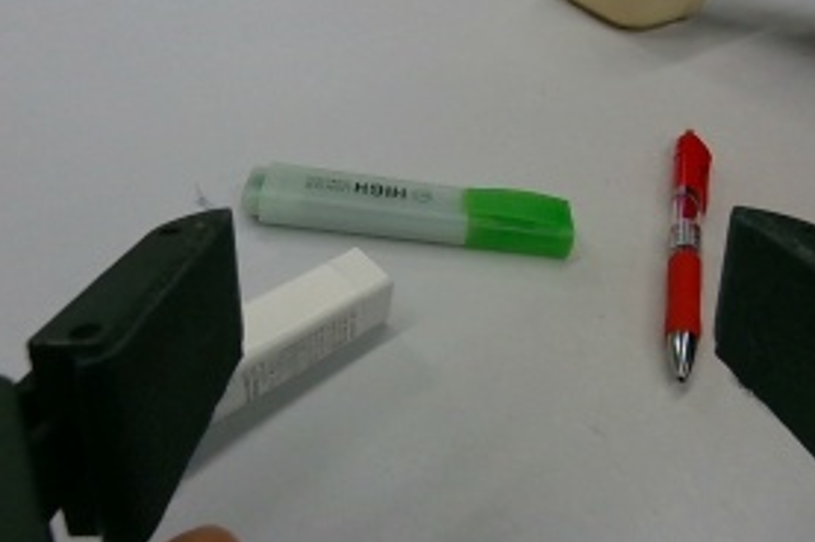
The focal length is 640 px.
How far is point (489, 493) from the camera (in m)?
0.168
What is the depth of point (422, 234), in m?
0.233
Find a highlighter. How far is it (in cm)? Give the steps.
Location: (313, 198)
Endpoints: (246, 191), (571, 228)
Span in the image = sqrt((571 - 246)**2 + (228 - 191)**2) = 327 px
Physical span ~ 11.9 cm
Depth = focal length * physical span / span in the image = 640 * 11.9 / 327 = 23.3 cm
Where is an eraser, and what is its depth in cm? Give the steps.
Location: (328, 307)
Endpoints: (271, 293), (312, 365)
Span in the image = sqrt((312 - 271)**2 + (365 - 293)**2) = 83 px
Physical span ~ 2.4 cm
Depth = focal length * physical span / span in the image = 640 * 2.4 / 83 = 18.5 cm
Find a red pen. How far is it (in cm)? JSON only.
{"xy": [692, 163], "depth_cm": 28.1}
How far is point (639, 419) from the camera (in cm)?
19.0
